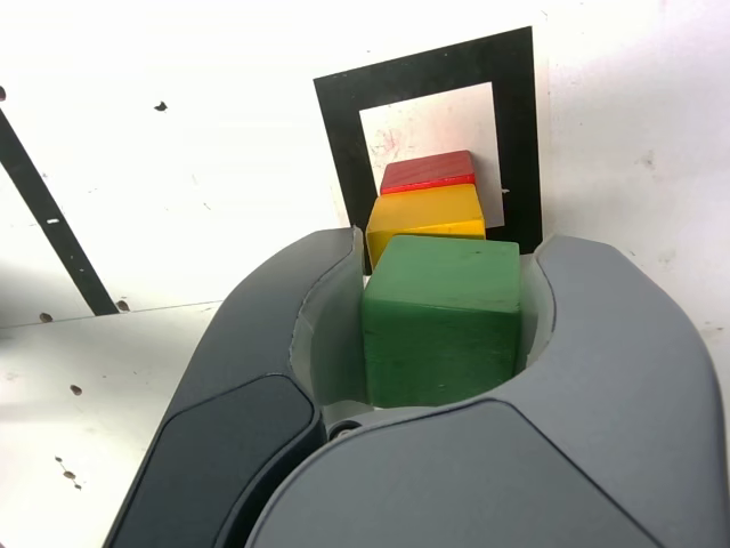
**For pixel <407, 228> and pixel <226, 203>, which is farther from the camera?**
Pixel <226, 203>.

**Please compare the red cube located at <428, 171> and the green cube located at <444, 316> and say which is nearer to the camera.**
The green cube.

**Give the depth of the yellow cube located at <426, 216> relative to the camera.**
16.0 centimetres.

